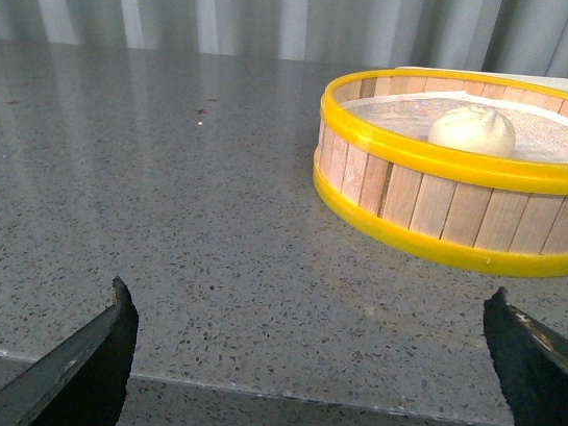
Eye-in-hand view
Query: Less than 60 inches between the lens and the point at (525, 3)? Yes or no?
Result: yes
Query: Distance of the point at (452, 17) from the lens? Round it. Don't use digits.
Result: twenty-eight inches
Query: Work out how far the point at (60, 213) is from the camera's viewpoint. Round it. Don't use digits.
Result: ten inches
